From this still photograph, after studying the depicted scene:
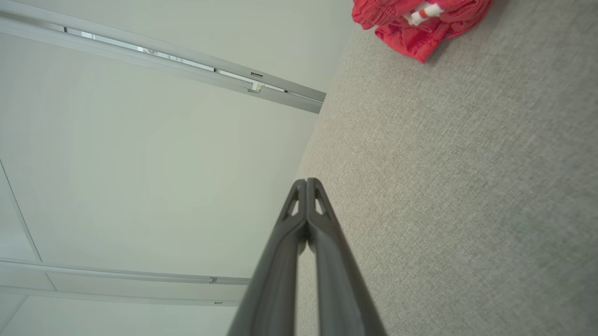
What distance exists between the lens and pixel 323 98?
0.75 meters

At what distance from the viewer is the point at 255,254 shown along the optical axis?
1088mm

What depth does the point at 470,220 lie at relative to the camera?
0.469ft

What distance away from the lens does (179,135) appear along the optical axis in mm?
757

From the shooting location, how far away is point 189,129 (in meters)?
0.75

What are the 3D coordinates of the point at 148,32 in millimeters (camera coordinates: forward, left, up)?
(601, 398, 361)

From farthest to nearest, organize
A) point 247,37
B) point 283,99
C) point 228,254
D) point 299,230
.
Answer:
point 228,254, point 283,99, point 247,37, point 299,230

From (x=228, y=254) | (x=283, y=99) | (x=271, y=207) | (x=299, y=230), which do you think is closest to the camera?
(x=299, y=230)

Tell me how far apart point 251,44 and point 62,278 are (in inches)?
51.66

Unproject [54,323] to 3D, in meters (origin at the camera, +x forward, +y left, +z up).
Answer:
(0.904, 1.033, -0.669)

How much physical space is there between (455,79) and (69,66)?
902 millimetres

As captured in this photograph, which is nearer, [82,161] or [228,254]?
[82,161]

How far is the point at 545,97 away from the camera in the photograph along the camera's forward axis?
118mm

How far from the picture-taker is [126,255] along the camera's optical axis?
101.2 centimetres

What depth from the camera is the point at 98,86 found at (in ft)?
2.13

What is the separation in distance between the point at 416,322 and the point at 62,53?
94.7 cm

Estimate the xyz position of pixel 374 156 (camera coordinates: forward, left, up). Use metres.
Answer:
(0.245, -0.082, 0.011)

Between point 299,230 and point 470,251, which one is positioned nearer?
point 299,230

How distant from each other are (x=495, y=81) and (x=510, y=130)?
0.119ft

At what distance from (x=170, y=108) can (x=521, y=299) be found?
2.699 feet

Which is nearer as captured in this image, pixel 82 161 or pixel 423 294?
pixel 423 294

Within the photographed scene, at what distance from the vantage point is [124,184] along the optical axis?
0.82 metres

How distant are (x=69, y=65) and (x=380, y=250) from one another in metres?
0.89
